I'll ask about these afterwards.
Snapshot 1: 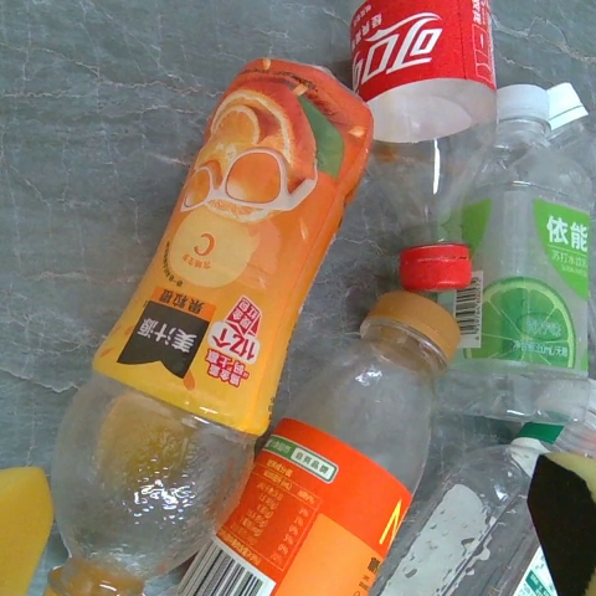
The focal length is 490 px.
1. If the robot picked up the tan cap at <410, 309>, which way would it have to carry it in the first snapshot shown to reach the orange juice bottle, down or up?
Down.
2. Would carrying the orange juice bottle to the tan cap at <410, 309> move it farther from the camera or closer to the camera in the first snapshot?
Farther.
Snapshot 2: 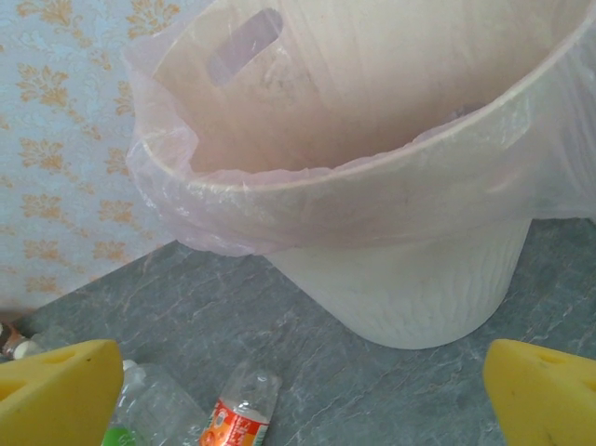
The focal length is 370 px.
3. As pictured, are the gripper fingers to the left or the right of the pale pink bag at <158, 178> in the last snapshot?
Right.
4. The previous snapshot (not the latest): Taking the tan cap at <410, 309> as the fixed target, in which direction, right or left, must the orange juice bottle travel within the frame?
Right.
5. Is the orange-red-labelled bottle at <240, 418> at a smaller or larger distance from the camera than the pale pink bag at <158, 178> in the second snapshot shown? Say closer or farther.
Farther.
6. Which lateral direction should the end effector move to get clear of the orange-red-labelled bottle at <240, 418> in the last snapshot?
Right.
